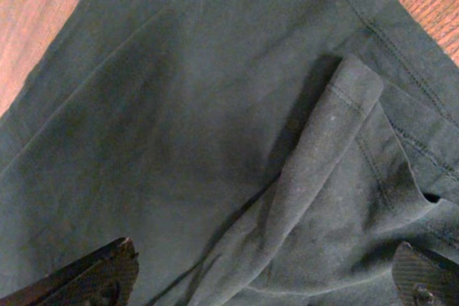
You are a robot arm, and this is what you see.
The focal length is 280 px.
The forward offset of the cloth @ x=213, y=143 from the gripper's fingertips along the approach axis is 140 millimetres.
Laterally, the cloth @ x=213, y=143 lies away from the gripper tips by 44 millimetres left.
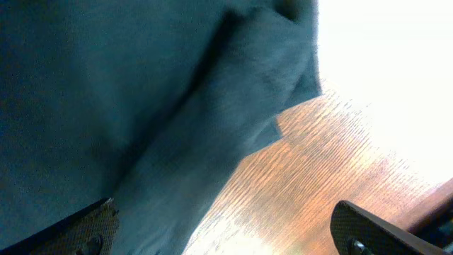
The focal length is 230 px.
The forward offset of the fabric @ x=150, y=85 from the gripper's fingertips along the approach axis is 55 millimetres.
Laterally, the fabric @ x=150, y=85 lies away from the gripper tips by 42 millimetres left.
